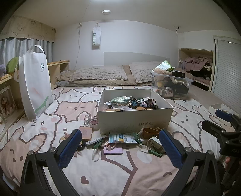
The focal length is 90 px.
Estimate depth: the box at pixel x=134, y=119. ~33.7 cm
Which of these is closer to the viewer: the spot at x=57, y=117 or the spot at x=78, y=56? the spot at x=57, y=117
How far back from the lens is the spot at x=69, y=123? ~41.3 cm
